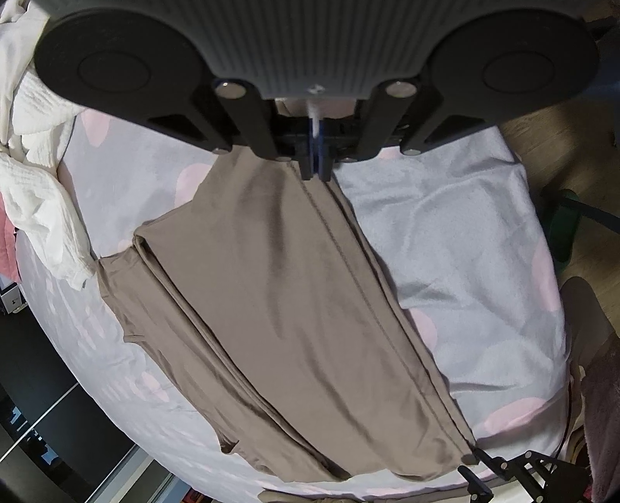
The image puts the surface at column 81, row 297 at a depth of 41.9cm.
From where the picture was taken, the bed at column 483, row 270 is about 16.3cm away.
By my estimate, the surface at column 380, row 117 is 6.9cm from the camera.
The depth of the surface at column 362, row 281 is 18.6cm.
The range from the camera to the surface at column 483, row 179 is 14.7cm.
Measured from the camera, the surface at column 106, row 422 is 154.1cm away.
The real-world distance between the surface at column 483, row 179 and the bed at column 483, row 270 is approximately 5.7cm.
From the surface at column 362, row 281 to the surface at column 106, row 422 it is 259.5cm.
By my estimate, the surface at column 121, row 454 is 147.0cm from the camera.
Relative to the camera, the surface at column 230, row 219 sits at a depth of 20.1cm.
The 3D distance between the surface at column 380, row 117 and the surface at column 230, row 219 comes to 15.4cm.
